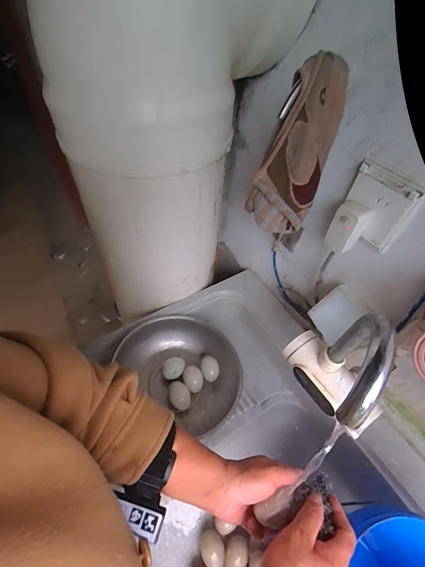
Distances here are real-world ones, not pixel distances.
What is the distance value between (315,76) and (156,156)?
0.23 meters

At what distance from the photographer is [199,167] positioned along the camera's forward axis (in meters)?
0.45

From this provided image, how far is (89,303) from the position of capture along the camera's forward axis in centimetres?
151.2

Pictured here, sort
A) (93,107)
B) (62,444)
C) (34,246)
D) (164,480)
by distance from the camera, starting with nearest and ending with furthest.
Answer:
(62,444), (164,480), (93,107), (34,246)

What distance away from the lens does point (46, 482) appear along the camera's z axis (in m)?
0.18

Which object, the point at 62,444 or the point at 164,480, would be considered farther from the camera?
the point at 164,480

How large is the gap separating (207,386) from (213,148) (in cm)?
49.4

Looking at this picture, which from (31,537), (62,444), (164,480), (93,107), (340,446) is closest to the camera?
(31,537)

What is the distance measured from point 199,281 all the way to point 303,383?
35.2 cm

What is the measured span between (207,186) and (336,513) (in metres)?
0.52

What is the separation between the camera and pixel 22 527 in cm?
15.3

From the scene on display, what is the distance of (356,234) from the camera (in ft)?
1.37

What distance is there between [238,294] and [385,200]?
40.8 centimetres

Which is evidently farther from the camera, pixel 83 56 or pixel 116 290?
pixel 116 290

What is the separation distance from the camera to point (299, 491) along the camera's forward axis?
338 mm

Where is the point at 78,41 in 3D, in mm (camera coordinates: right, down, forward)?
(-187, -336, 372)

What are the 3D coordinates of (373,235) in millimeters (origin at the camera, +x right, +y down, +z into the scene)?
(250, -74, 419)

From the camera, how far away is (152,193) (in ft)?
1.51

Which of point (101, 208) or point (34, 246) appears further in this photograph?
point (34, 246)

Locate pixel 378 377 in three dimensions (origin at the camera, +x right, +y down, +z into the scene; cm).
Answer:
(14.2, 8.0, 22.9)

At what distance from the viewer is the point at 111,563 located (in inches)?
7.58

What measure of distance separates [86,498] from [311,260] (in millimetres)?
512

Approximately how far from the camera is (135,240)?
0.58m
